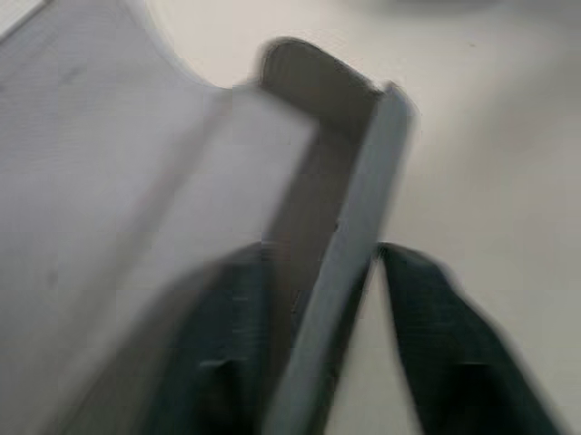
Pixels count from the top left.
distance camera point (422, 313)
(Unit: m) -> 0.074 m
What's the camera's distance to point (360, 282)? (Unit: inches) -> 3.7 in
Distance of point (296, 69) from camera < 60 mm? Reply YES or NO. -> NO
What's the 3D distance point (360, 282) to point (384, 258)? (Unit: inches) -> 0.5 in
